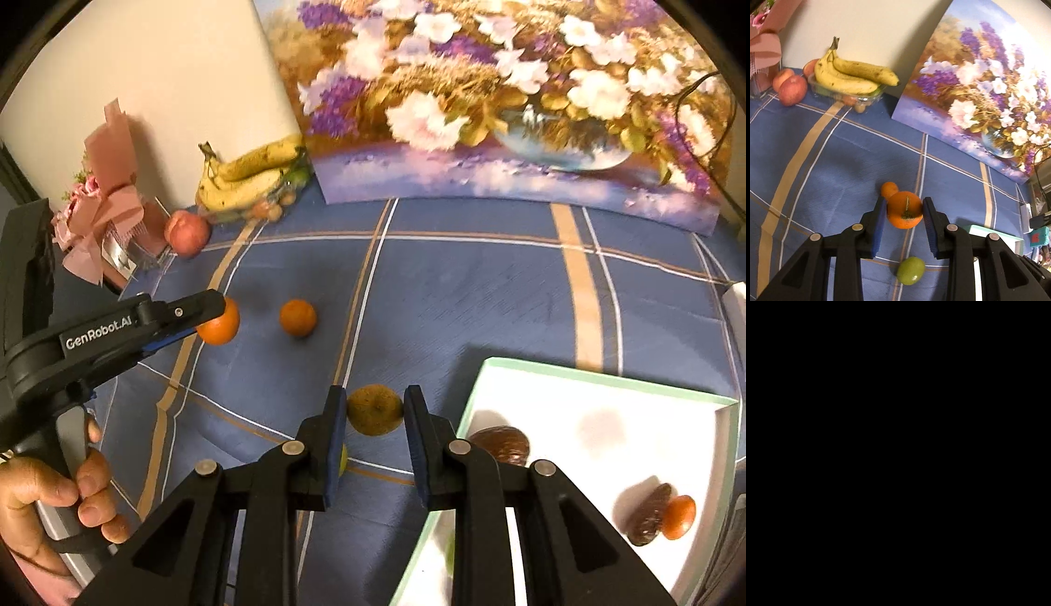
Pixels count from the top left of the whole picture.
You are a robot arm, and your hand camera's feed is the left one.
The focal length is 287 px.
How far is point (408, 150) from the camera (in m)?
0.28
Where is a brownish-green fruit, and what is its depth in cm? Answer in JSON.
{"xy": [375, 410], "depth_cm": 11.5}
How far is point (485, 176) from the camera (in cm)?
27.6
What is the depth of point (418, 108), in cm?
23.8
